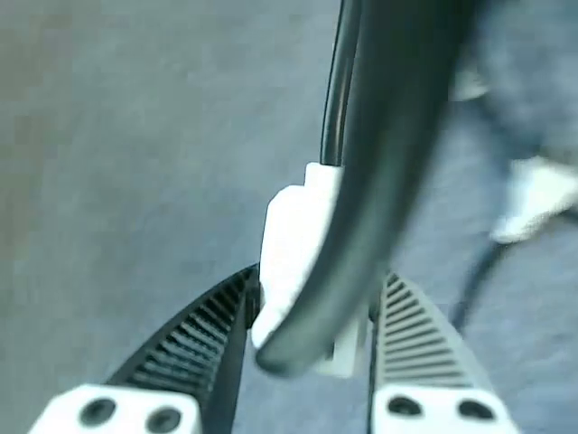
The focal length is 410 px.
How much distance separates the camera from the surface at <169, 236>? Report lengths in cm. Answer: 26.8 cm
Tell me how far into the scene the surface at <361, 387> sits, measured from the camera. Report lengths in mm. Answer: 244 mm
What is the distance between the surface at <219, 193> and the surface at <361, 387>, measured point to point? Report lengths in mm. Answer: 143 mm
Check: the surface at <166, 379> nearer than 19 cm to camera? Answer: yes
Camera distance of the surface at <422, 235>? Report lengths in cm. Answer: 20.9 cm
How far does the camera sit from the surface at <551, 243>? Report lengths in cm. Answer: 18.9 cm
